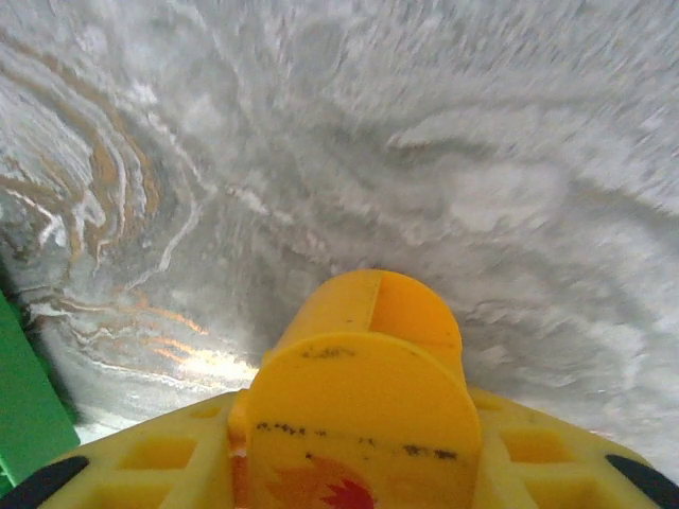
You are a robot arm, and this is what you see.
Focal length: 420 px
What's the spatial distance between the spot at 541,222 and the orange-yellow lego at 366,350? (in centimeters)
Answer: around 5.4 centimeters
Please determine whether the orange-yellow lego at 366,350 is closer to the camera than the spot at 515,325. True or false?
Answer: true
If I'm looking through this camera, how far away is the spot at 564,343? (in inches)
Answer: around 3.8 inches
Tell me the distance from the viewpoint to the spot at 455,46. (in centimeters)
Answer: around 8.3 centimeters
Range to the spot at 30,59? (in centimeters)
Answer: around 9.3 centimeters
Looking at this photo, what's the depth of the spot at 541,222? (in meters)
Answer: around 0.090 meters
